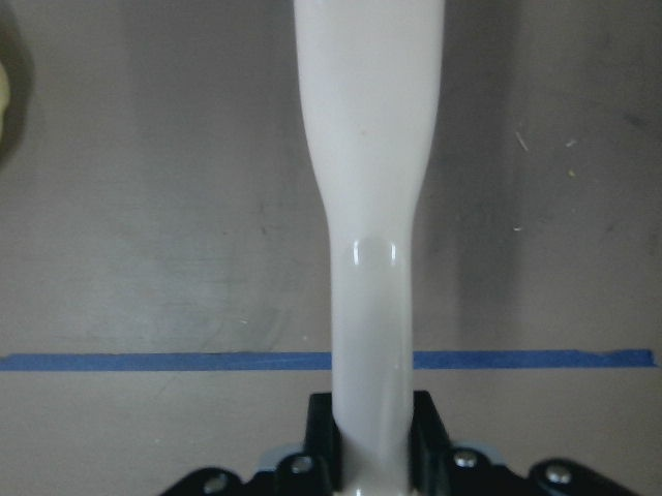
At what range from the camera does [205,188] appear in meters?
0.22

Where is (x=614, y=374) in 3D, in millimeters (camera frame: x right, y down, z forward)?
(142, 63, 240)

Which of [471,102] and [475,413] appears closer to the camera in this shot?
[471,102]

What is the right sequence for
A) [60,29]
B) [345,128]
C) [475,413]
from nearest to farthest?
[345,128]
[60,29]
[475,413]

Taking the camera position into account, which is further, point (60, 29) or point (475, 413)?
point (475, 413)

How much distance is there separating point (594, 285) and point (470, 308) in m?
0.06

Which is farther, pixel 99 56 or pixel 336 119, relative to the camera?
pixel 99 56

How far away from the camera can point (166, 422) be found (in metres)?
0.26

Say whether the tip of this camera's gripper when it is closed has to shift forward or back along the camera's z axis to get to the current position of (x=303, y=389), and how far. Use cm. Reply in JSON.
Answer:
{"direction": "forward", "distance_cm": 8.7}

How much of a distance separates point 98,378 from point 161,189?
0.11 metres

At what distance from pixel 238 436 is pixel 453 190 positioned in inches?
6.65

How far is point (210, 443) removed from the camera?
0.845 ft

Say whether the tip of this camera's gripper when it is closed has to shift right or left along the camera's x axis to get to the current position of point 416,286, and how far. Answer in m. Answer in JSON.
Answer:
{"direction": "right", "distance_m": 0.028}

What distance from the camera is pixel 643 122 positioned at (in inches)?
8.19

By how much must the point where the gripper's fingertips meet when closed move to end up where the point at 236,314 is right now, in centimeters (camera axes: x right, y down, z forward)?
(-6.0, -2.6, 7.7)

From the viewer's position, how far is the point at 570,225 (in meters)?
0.22

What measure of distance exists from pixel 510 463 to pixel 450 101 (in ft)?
0.62

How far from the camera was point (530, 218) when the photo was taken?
221 mm

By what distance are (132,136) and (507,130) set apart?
16.7 centimetres

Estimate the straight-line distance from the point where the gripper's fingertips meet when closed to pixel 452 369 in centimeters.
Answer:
9.4

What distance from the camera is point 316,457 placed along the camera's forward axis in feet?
0.38

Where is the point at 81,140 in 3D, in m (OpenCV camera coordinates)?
(-0.114, -0.050, 0.217)

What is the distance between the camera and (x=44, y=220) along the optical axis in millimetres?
228

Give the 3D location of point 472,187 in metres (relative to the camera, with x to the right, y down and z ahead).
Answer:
(0.063, -0.028, 0.218)

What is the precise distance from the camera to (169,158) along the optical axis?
0.22 metres

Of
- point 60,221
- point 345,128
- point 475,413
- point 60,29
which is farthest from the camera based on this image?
point 475,413

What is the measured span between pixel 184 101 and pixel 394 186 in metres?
0.13
